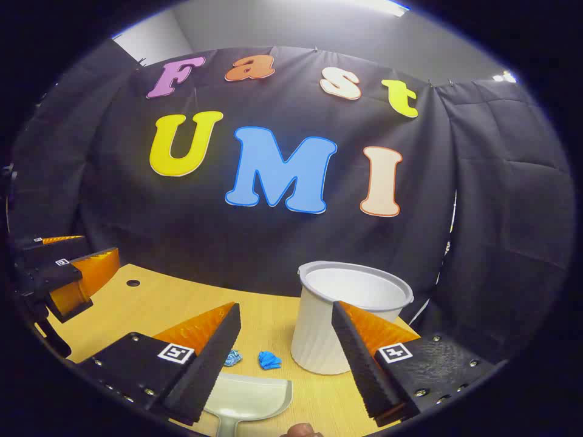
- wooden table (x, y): [171, 303]
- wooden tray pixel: can't see any wooden tray
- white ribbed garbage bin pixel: [320, 332]
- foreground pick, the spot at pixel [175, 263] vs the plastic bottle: not found
